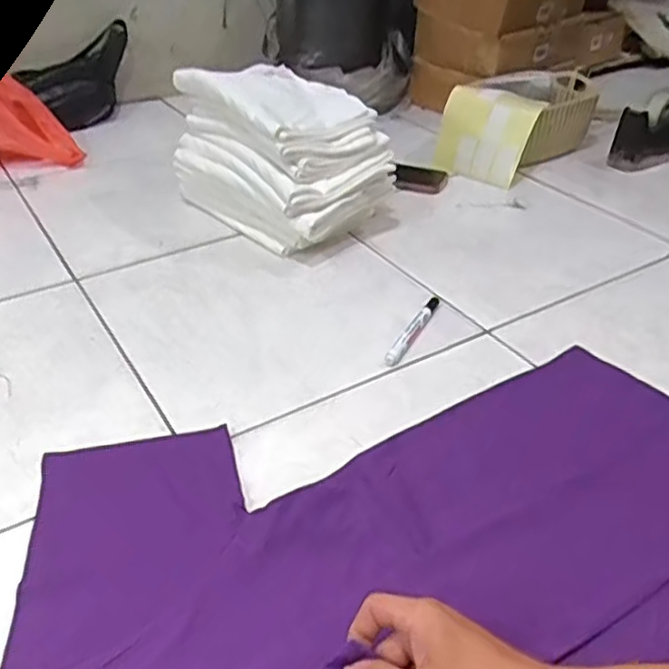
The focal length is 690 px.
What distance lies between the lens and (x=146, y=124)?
1.656 meters

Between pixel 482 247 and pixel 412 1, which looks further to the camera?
pixel 412 1

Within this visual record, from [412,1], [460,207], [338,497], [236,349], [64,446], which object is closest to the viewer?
[338,497]

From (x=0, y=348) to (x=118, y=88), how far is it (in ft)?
3.391

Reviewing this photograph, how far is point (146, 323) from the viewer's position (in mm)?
904

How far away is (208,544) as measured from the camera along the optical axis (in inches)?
23.52

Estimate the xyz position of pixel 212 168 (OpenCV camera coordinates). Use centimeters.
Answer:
(-19.3, -26.3, 109.2)

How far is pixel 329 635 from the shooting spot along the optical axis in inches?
20.80

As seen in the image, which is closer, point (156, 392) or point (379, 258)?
point (156, 392)

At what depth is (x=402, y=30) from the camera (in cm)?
167.0

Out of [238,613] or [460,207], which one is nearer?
[238,613]

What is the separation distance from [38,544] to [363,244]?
2.143 feet

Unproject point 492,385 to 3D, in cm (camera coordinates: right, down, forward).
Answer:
(18.2, 5.9, 79.3)

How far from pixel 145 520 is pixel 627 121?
46.74 inches

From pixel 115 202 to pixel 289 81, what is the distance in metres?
0.394

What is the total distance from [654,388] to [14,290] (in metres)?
0.849

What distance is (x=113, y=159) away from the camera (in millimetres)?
1469

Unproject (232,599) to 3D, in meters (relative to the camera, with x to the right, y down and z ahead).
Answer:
(-0.082, 0.213, 0.554)

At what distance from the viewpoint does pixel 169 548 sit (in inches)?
23.47

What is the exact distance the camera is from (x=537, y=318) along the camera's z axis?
2.908ft

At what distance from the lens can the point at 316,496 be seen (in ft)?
2.103

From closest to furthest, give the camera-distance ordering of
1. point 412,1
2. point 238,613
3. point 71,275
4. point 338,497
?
1. point 238,613
2. point 338,497
3. point 71,275
4. point 412,1

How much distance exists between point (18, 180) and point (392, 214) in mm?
711
